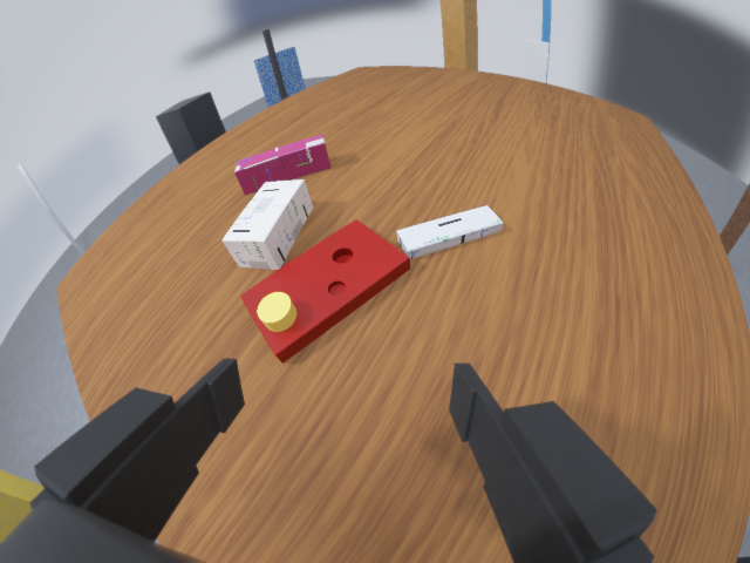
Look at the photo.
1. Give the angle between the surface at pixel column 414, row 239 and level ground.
0°
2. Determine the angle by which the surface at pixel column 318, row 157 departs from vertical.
0°
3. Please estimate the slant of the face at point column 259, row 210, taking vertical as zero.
90°
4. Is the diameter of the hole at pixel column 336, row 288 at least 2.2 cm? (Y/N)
N
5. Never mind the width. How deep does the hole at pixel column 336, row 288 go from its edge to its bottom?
0.4 cm
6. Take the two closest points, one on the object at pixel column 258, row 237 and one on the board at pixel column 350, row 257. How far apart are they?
1.1 cm
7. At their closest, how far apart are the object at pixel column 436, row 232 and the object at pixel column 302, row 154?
14.8 cm
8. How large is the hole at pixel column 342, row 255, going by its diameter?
1.5 cm
